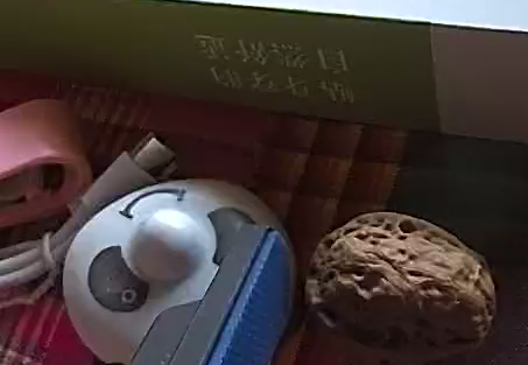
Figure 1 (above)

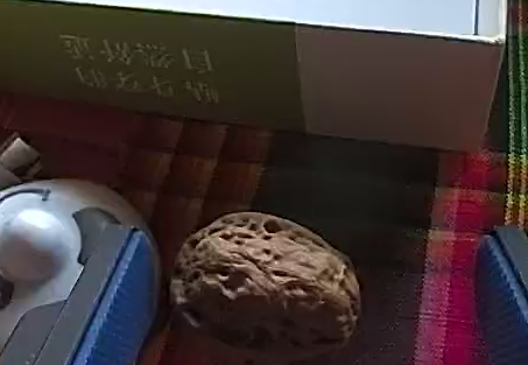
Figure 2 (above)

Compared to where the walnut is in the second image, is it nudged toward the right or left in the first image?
right

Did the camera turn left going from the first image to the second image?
no

